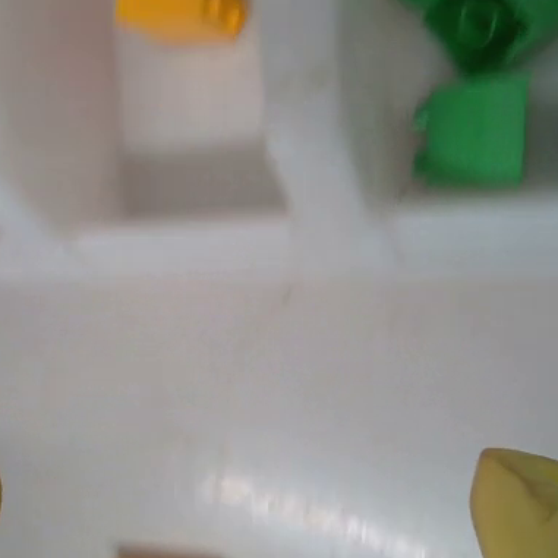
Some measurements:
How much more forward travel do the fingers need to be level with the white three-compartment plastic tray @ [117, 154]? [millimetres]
178 mm.
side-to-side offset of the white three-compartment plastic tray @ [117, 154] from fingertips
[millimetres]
Left 52 mm.
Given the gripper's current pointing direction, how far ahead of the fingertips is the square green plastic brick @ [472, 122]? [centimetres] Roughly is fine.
11 cm.
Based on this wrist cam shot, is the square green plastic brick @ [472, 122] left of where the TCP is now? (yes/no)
No.
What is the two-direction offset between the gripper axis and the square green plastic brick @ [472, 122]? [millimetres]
Right 71 mm, up 34 mm.
